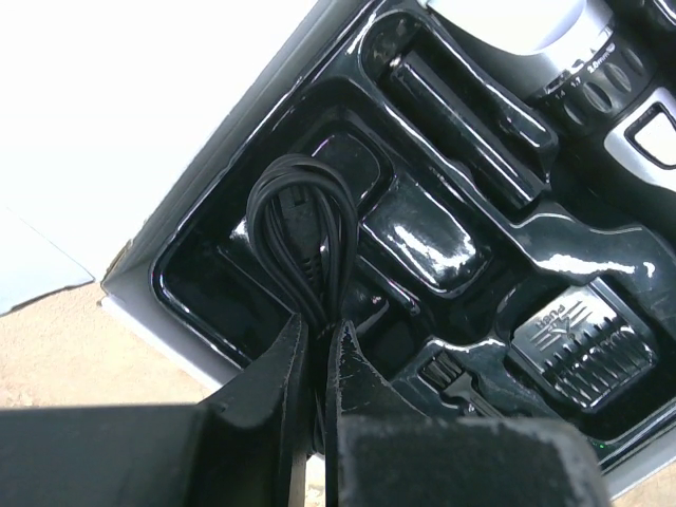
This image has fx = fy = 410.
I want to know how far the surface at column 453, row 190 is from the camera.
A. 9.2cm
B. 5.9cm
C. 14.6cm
C.

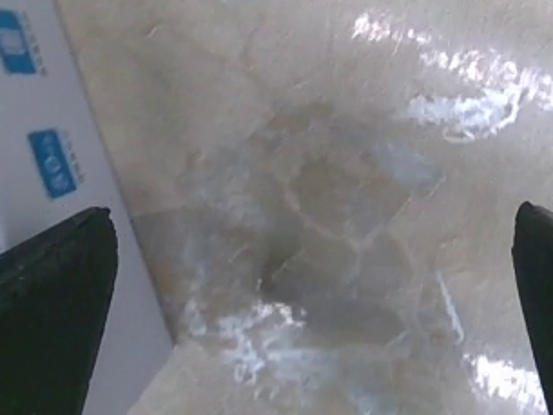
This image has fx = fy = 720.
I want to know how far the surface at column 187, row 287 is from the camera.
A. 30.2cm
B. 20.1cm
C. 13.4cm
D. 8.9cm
B.

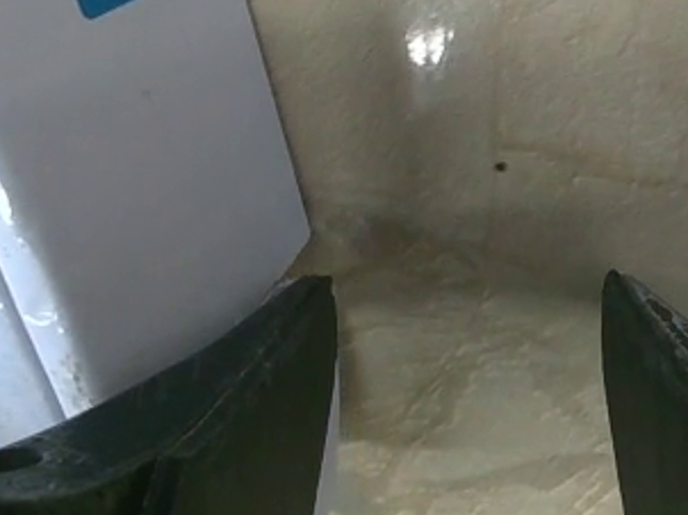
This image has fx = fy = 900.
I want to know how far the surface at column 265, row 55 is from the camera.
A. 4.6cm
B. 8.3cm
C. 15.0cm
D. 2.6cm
C.

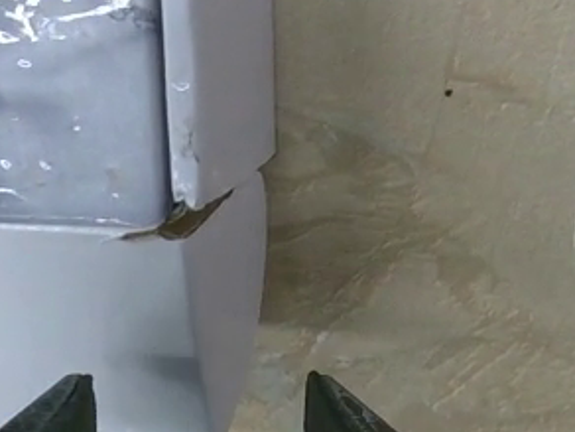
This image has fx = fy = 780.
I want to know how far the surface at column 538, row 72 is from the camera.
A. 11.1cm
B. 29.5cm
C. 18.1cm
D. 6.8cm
C.

